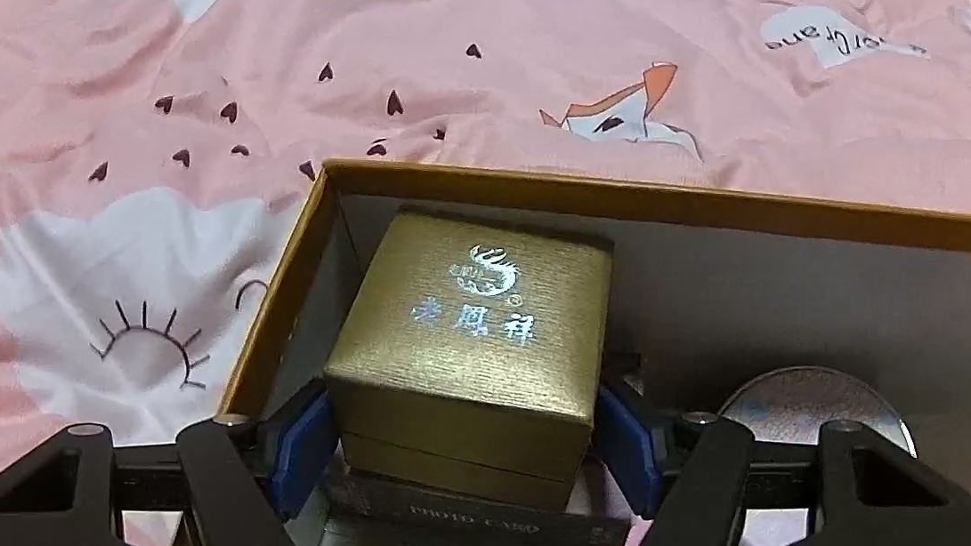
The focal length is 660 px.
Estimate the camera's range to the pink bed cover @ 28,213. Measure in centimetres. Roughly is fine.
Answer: 25 cm or so.
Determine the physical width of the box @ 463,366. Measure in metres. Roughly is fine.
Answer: It's about 0.05 m across.
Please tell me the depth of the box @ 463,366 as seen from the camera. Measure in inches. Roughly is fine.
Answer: 5 in from the camera.
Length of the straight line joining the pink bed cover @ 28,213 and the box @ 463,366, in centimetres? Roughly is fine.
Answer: Approximately 23 cm.
